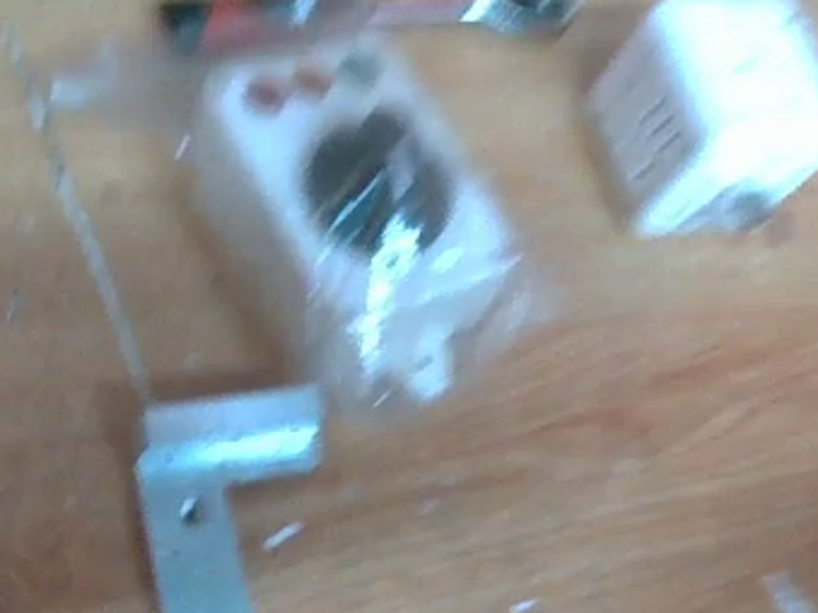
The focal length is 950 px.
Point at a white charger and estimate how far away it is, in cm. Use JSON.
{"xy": [717, 109], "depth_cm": 28.0}
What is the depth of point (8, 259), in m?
0.251
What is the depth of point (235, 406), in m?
0.233
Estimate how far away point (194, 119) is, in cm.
25.1
